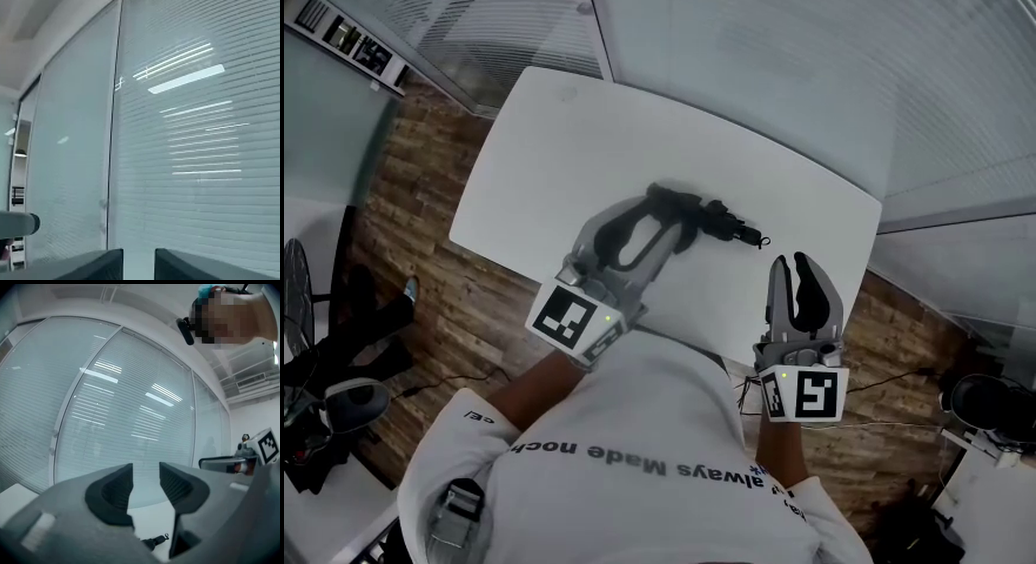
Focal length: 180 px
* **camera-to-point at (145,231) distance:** 547 mm
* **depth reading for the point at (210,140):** 495 mm
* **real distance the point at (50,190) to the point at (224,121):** 1160 mm
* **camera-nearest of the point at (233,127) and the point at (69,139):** The point at (233,127)
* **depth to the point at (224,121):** 481 mm
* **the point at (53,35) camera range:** 1968 mm
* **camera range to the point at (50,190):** 1143 mm
